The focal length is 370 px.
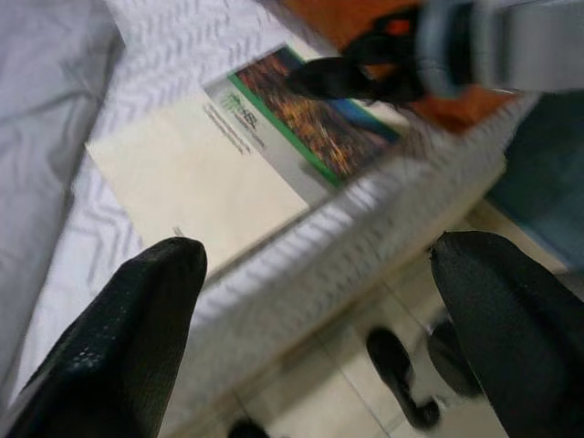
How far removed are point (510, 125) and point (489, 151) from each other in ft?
0.115

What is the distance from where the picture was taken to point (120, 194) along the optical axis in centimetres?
33.1

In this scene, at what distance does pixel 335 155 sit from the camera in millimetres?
357

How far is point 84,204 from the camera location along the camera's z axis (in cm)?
32.5

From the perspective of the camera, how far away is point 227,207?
1.095 ft

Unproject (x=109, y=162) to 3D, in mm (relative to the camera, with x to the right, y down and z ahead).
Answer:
(-176, -53, 345)

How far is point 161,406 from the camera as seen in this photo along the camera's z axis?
75mm

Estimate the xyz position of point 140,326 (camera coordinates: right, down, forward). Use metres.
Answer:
(-0.027, 0.018, 0.063)

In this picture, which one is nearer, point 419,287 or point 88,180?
point 88,180

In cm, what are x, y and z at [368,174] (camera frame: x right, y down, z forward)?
(7.0, -4.2, 35.1)

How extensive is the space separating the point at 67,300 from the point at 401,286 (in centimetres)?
63.3

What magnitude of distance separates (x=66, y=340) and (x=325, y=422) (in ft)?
2.248

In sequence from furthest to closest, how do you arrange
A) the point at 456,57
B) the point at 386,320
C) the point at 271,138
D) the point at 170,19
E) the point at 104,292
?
the point at 386,320
the point at 170,19
the point at 271,138
the point at 456,57
the point at 104,292

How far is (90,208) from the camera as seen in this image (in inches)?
12.75

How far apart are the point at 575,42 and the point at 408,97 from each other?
0.099 metres

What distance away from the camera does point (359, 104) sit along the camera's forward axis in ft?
1.254

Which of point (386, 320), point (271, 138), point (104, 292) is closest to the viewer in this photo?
point (104, 292)

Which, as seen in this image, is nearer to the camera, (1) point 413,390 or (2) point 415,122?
(2) point 415,122

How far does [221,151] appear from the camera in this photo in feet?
1.168

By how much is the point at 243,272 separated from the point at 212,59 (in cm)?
25.2

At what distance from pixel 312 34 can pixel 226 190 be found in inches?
8.95

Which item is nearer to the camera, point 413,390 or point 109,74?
point 109,74

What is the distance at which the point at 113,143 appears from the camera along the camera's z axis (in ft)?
1.164
